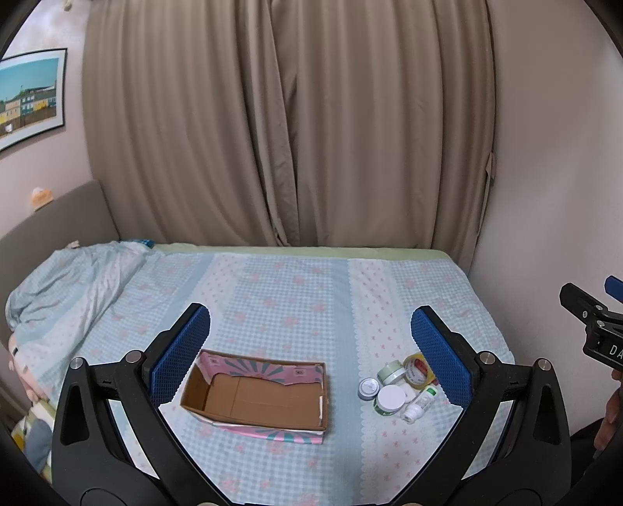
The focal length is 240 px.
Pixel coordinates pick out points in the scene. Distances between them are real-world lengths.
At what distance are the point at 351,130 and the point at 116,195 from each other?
1300 millimetres

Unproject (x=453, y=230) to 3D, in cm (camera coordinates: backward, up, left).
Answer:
(-101.4, 5.2, -68.5)

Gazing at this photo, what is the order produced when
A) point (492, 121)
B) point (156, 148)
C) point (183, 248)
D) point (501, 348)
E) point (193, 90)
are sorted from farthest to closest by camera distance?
point (183, 248), point (156, 148), point (193, 90), point (492, 121), point (501, 348)

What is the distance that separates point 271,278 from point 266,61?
33.88 inches

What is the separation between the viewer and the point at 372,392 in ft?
1.569

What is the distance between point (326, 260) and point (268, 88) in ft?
2.440

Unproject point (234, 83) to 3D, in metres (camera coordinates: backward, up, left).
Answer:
(-0.772, 0.627, 0.310)

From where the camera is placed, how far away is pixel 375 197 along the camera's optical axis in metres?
0.962

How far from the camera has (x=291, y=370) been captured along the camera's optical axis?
0.507 meters

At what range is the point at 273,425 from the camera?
1.165ft

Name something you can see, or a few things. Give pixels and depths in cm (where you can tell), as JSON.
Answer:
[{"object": "bed", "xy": [295, 288], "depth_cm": 85.6}, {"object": "open cardboard box", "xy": [256, 396], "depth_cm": 49.0}, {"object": "crumpled duvet", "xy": [65, 288]}, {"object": "headboard", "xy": [51, 225]}]

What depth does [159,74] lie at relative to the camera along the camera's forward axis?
2.431 ft

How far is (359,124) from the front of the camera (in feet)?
2.729

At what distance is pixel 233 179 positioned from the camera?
99.7 cm

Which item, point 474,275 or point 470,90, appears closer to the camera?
point 470,90

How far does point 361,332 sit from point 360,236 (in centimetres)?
48.4

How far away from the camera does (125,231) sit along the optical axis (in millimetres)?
1139

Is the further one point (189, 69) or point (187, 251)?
point (187, 251)
